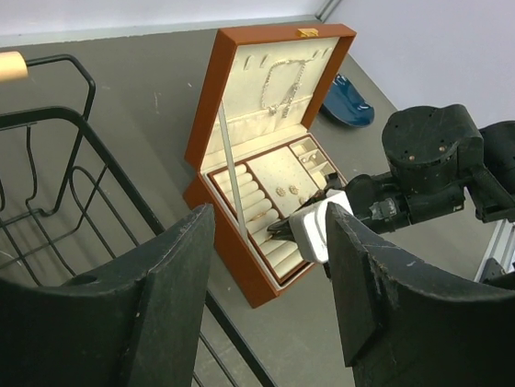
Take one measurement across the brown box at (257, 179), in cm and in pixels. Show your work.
Physical size ≈ 31.4 cm
Endpoints: (242, 292), (279, 26)
Size in the image = √((279 - 242)² + (292 - 26)²) = 269 px
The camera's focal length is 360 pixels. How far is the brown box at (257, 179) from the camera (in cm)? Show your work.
Distance = focal length · physical size / size in the image = 360 · 31.4 / 269 = 42.0 cm
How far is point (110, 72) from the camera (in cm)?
52.6
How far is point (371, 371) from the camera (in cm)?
8.2
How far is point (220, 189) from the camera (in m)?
0.435
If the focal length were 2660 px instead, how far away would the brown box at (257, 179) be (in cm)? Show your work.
Distance = focal length · physical size / size in the image = 2660 · 31.4 / 269 = 310.5 cm
